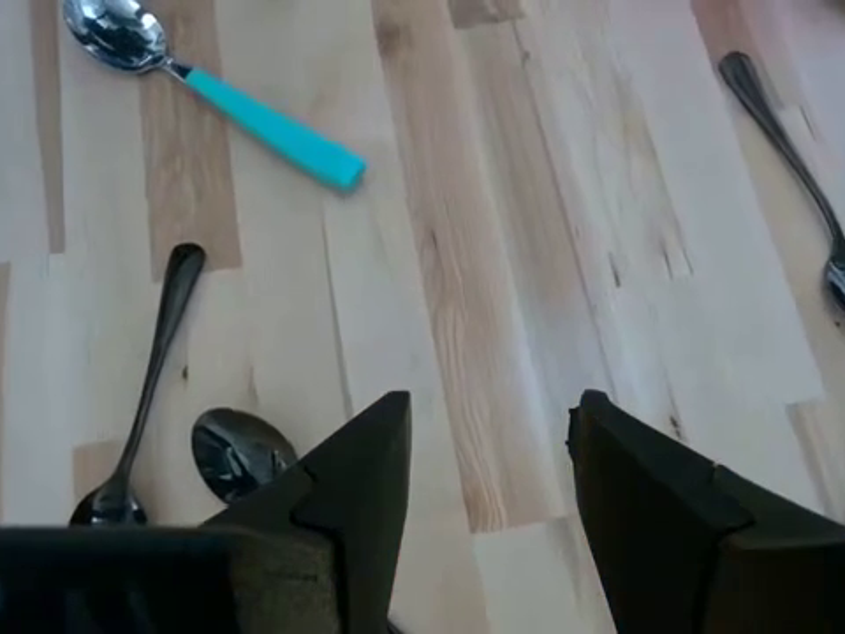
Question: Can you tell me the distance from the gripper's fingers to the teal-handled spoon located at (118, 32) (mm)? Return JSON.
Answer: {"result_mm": 318}

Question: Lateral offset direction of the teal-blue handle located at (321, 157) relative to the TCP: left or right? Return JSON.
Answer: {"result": "left"}

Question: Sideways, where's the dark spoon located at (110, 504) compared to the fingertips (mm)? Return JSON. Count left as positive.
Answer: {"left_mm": 155}

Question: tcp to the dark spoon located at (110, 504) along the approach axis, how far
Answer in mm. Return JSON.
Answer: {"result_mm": 110}

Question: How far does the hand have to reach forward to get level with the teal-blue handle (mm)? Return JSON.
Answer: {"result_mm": 199}

